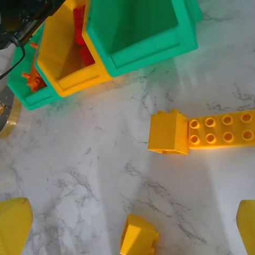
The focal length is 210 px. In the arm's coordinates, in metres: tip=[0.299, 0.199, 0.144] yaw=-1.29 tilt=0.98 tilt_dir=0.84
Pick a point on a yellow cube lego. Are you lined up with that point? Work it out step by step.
Yellow cube lego: pixel (168, 133)
Going straight down, the gripper lands at: (224, 208)
Gap right in the picture: about -0.034 m
Gap up in the picture: about 0.070 m
Picture right, in the arm's axes = (cos(yaw), sin(yaw)) = (cos(-1.29), sin(-1.29)) = (0.277, -0.961)
Picture up, in the arm's axes = (-sin(yaw), cos(yaw)) = (0.961, 0.277)
Move = gap right * picture right + gap up * picture up = -0.034 * (0.277, -0.961) + 0.070 * (0.961, 0.277) = (0.058, 0.052) m
Goal = tip + move = (0.299, 0.199) + (0.058, 0.052) = (0.357, 0.251) m
Distance to move = sqrt(0.058^2 + 0.052^2) = 0.078 m
Lined up (within 0.02 m)? 0.078 >= 0.02, so no
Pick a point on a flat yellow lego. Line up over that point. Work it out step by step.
Flat yellow lego: pixel (224, 130)
Going straight down, the gripper lands at: (224, 208)
Gap right in the picture: about 0.015 m
Gap up in the picture: about 0.069 m
Picture right, in the arm's axes = (cos(yaw), sin(yaw)) = (cos(-1.29), sin(-1.29)) = (0.277, -0.961)
Picture up, in the arm's axes = (-sin(yaw), cos(yaw)) = (0.961, 0.277)
Move = gap right * picture right + gap up * picture up = 0.015 * (0.277, -0.961) + 0.069 * (0.961, 0.277) = (0.070, 0.005) m
Goal = tip + move = (0.299, 0.199) + (0.070, 0.005) = (0.369, 0.204) m
Distance to move = sqrt(0.070^2 + 0.005^2) = 0.070 m
Lined up before the move (within 0.02 m)? 0.070 >= 0.02, so no
